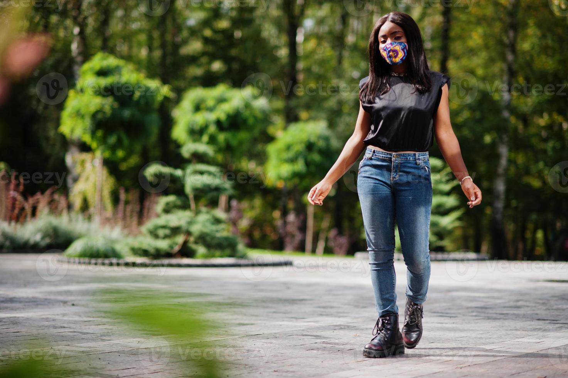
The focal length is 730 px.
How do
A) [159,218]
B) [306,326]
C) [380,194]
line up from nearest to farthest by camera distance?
[380,194], [306,326], [159,218]

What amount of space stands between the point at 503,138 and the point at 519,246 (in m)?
11.2

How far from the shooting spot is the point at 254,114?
18.6 m

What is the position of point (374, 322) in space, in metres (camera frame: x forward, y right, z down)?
(6.36, 0.78, 1.16)

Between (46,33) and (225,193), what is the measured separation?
41.3 feet

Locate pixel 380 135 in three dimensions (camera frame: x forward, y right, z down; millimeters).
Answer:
(4543, 598, -334)

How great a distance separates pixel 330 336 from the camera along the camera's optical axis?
5457 mm

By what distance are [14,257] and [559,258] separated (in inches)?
830

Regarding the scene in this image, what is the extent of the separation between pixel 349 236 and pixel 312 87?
6777mm

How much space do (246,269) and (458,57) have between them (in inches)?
739

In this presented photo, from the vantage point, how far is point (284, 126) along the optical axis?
28.5m

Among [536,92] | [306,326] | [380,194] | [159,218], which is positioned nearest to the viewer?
[380,194]

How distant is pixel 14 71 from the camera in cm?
2619

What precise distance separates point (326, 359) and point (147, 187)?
74.6 feet

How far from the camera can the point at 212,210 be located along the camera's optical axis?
15.5m

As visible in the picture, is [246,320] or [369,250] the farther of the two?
[246,320]

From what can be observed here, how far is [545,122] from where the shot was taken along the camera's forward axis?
29203 millimetres

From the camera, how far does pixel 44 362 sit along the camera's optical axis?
4.15 meters

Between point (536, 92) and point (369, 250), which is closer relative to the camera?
point (369, 250)

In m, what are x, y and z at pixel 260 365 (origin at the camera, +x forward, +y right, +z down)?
(4.18, -0.14, 1.01)

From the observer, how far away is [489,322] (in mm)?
6473

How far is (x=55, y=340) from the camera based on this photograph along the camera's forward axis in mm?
5090

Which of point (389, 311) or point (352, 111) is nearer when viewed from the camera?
point (389, 311)
